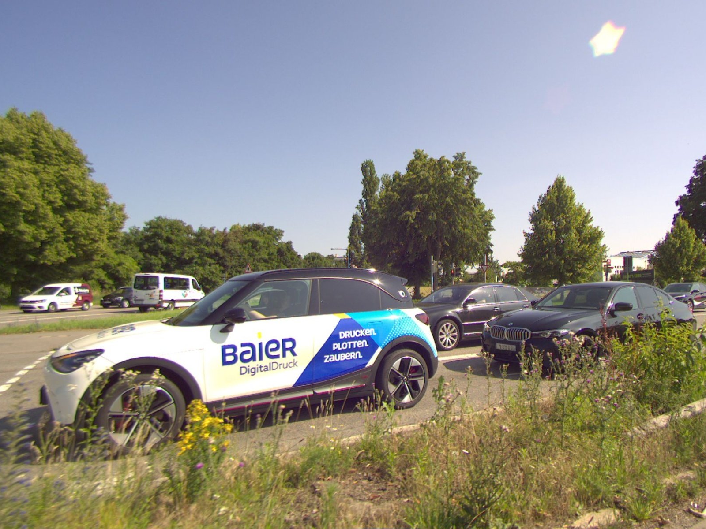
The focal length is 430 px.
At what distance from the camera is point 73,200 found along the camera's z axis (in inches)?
1451

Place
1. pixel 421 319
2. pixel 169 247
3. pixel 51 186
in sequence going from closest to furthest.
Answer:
pixel 421 319 → pixel 51 186 → pixel 169 247

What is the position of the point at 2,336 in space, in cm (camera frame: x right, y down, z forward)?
(-1018, 202, 1341)

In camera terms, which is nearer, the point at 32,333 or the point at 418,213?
the point at 32,333

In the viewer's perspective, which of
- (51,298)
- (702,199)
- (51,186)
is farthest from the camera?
(702,199)

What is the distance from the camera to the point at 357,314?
491 cm

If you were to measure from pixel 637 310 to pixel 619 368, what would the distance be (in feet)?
2.13

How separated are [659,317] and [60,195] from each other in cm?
4289

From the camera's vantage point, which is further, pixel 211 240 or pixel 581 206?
pixel 211 240

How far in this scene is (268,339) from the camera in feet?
14.5

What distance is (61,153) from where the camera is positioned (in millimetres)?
38107

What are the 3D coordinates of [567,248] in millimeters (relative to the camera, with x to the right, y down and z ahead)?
(18067, -1262, 35425)

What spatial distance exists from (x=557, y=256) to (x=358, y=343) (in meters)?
35.5

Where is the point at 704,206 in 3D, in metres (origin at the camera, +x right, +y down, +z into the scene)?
(40.18, -6.39, 47.04)

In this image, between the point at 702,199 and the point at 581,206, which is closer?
the point at 581,206

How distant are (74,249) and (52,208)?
3.81 metres

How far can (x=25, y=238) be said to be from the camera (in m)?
35.9

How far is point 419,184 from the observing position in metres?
39.1

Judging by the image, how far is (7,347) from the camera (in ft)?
36.9

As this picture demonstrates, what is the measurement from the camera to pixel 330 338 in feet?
15.4

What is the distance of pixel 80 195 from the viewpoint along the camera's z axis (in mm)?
36902

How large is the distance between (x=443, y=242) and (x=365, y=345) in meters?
35.6

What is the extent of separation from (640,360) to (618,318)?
0.47 metres
